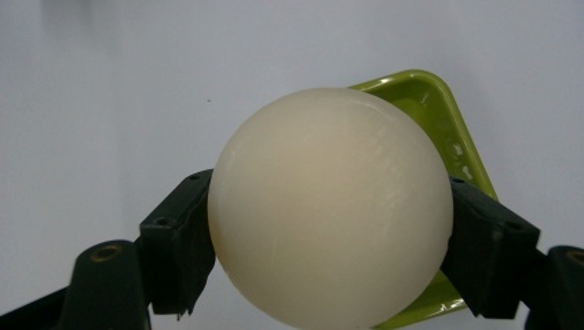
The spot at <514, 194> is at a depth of 7.5 inches.
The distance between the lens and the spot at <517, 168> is 7.6 inches.
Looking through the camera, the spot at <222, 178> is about 3.0 inches away.
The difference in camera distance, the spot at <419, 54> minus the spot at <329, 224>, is 5.7 inches.
